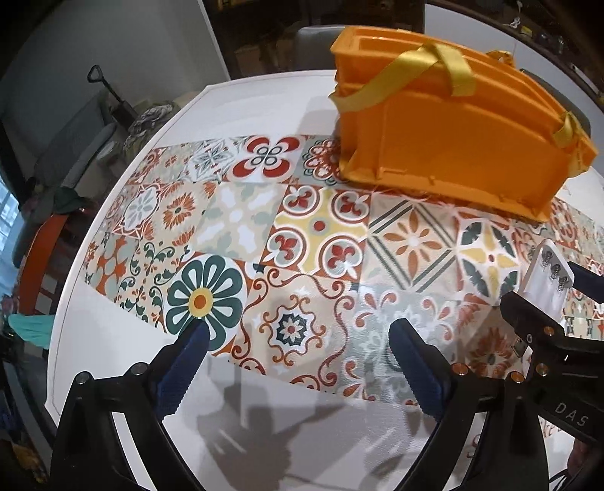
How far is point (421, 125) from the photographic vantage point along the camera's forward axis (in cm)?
15.2

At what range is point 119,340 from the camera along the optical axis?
0.655ft

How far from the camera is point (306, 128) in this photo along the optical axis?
301mm

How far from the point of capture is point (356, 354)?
166 mm

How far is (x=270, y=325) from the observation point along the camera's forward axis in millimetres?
187

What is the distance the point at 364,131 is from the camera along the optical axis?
0.593 ft

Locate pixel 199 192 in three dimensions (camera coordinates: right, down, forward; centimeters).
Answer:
(-13.1, -8.5, 27.6)

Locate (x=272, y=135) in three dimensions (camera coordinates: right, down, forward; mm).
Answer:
(-39, -177, 305)

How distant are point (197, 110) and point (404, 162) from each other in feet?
1.535

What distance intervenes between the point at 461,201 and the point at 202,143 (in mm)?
389

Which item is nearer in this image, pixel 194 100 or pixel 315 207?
pixel 315 207

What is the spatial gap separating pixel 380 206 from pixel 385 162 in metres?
0.046

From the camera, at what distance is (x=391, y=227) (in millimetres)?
209

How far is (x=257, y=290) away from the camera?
0.203 meters

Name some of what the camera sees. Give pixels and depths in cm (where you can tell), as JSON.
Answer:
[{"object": "white dining table", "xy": [113, 363], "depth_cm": 18.8}, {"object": "orange chair", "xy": [42, 249]}, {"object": "grey sofa", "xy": [76, 151]}, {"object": "tile-patterned runner", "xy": [234, 227], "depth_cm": 23.8}]

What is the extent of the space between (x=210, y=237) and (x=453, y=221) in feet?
0.845

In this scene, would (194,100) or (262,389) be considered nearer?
(262,389)
